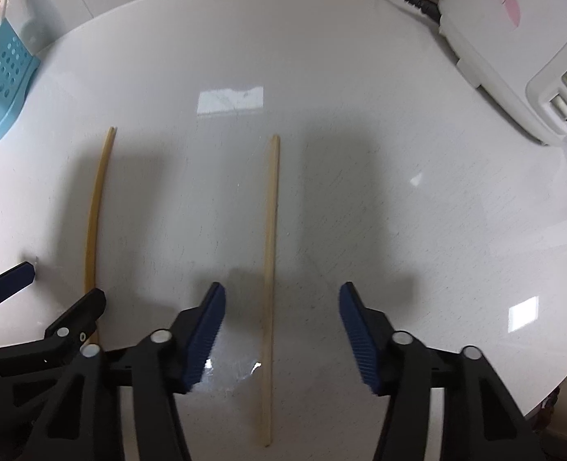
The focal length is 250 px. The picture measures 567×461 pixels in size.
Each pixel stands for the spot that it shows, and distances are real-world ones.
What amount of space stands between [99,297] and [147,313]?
0.034 metres

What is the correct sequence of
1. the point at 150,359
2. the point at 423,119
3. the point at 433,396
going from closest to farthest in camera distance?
1. the point at 150,359
2. the point at 433,396
3. the point at 423,119

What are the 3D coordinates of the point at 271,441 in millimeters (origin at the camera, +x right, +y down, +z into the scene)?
(-7, 133, 117)

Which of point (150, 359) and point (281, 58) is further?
point (281, 58)

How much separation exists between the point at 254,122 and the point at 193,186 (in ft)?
0.189

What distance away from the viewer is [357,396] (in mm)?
124

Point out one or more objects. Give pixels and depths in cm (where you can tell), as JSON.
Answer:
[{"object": "pale chopstick", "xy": [272, 246], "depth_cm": 14.0}, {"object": "white rice cooker", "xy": [504, 41]}]

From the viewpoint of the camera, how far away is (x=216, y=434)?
117 mm

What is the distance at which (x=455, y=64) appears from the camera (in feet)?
0.579

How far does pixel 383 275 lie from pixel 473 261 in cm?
7.6

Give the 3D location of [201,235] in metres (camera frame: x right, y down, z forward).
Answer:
(-0.047, 0.003, 0.140)

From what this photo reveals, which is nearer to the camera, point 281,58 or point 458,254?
point 458,254

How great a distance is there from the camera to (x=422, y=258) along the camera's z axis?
0.140m

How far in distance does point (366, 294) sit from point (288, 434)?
10.1 centimetres

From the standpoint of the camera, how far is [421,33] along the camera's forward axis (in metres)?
0.184

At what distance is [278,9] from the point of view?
0.601 ft

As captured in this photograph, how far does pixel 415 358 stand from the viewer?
6.4 centimetres

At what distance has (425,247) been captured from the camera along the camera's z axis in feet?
0.464
